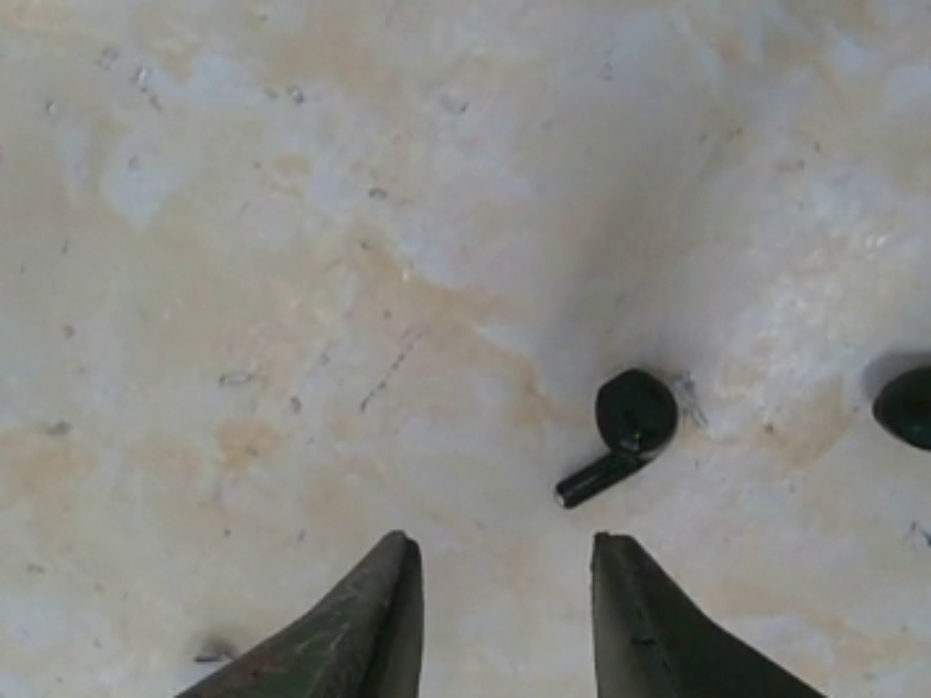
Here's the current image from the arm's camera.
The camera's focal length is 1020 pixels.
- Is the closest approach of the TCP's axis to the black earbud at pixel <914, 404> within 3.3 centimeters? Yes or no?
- No.
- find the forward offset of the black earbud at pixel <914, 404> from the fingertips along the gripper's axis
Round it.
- 4 centimeters.
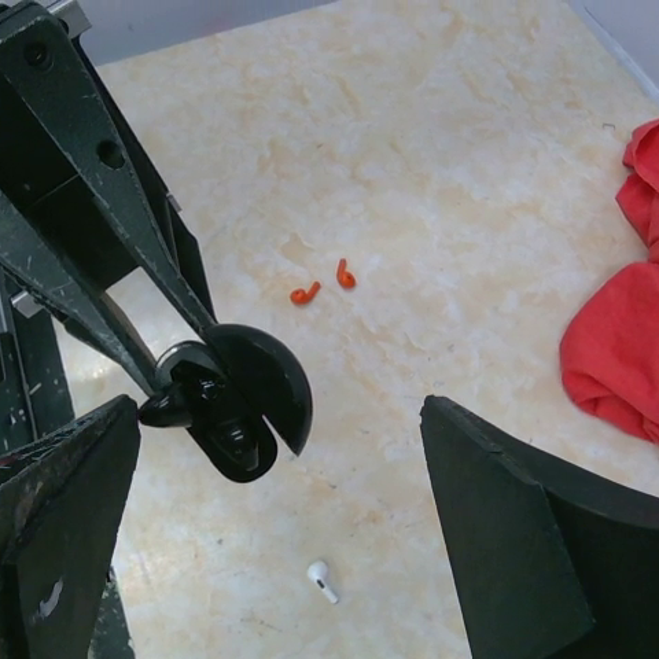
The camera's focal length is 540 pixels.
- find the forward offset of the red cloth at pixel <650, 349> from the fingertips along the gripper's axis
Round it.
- 19 centimeters.
